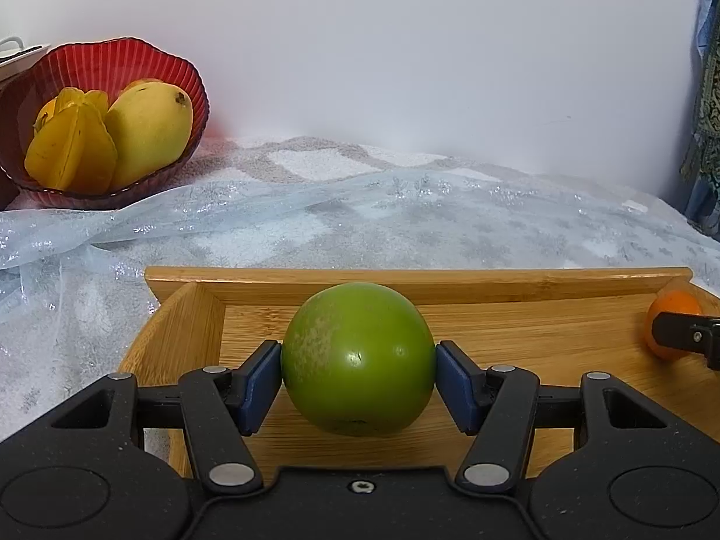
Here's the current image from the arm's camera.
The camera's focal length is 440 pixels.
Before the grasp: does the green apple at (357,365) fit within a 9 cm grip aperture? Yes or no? Yes
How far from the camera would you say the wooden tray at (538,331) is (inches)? 9 in
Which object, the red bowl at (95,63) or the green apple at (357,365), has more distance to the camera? The red bowl
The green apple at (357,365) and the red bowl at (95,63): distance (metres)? 0.44 m
